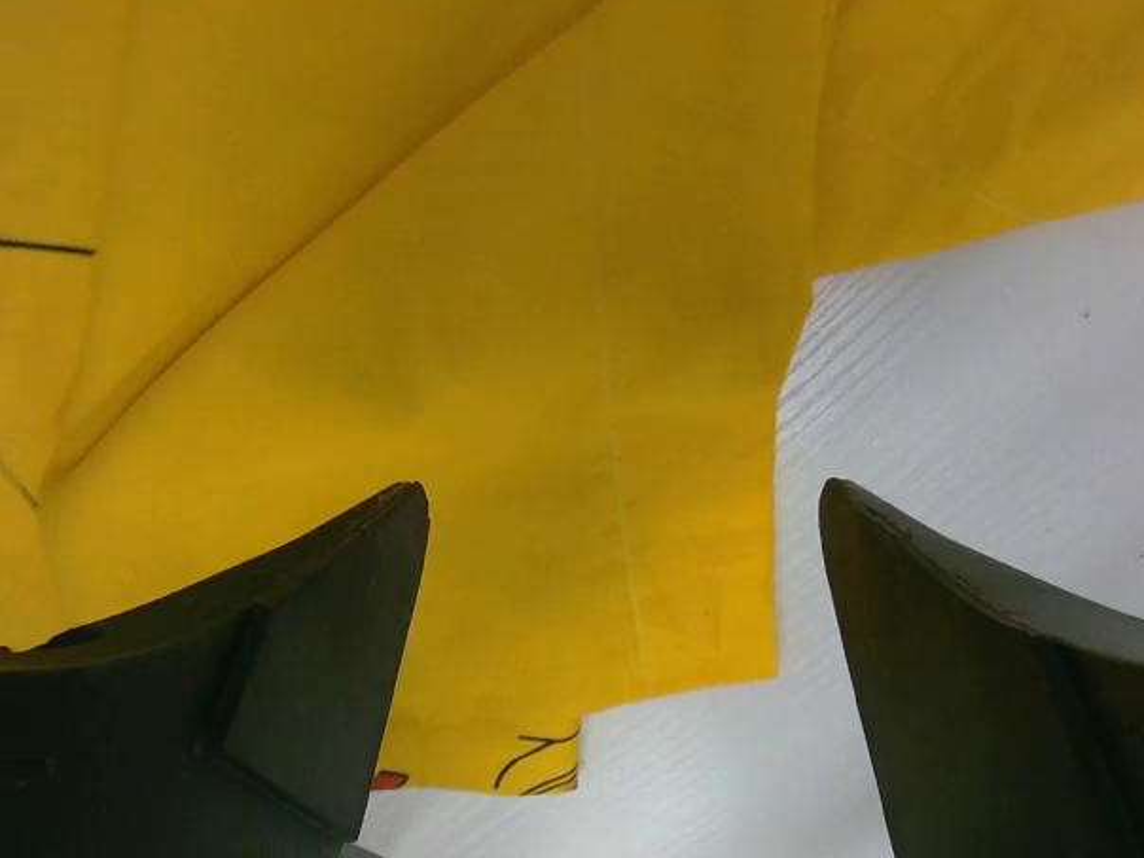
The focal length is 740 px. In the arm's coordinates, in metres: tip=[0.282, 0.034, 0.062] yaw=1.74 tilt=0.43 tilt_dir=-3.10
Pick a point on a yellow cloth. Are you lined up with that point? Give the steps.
Yellow cloth: pixel (468, 222)
Where the gripper would land: (613, 413)
Offset right in the picture ~ -0.029 m
Offset up in the picture ~ 0.051 m
Picture right, in the arm's axes = (cos(yaw), sin(yaw)) = (cos(1.74), sin(1.74)) = (-0.168, 0.986)
Picture up, in the arm's axes = (-sin(yaw), cos(yaw)) = (-0.986, -0.168)
Move = offset right * picture right + offset up * picture up = -0.029 * (-0.168, 0.986) + 0.051 * (-0.986, -0.168) = (-0.045, -0.037) m
New position = tip + move = (0.282, 0.034) + (-0.045, -0.037) = (0.237, -0.003) m
Distance to move = sqrt((-0.045)**2 + (-0.037)**2) = 0.058 m
Lined up (within 0.02 m)? 0.058 >= 0.02, so no
